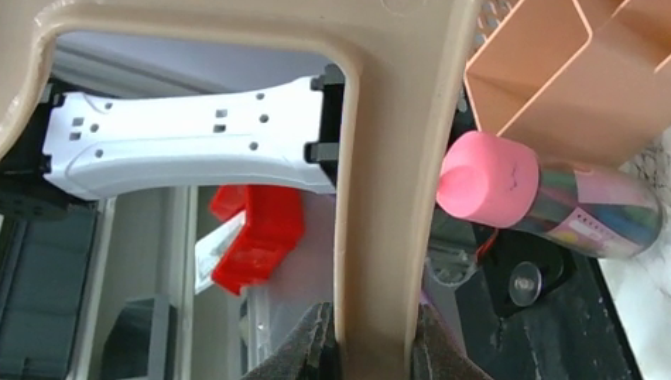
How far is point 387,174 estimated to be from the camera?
0.100m

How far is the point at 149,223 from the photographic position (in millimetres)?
2422

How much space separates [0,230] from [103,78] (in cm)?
158.8

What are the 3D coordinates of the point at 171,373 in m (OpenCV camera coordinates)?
(-0.530, 0.601, 2.020)

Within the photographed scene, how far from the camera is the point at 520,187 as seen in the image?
27.5 cm

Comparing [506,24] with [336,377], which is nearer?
[336,377]

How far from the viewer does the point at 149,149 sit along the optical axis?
1.337 feet

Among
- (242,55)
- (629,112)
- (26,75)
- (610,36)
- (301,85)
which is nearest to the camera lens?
(26,75)

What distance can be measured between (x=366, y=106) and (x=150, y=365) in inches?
80.11

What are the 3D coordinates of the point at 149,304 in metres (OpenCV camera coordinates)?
(-0.616, 0.385, 2.094)

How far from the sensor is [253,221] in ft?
2.465

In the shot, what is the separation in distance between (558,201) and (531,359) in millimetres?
140

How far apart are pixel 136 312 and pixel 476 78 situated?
1.956 m

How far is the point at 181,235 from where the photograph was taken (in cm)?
243.8

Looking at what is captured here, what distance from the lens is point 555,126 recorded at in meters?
0.320

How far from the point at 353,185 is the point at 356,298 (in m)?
0.022

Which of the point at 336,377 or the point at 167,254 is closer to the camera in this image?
the point at 336,377

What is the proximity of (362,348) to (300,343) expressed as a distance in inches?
0.48

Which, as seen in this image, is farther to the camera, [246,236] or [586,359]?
[246,236]

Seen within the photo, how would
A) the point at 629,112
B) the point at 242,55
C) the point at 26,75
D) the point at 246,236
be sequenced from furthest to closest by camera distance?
the point at 246,236, the point at 242,55, the point at 629,112, the point at 26,75

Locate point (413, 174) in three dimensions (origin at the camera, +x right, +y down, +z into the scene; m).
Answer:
(0.013, -0.002, 0.099)

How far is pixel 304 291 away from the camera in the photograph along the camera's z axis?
2.422ft

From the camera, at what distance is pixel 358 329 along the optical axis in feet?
0.372
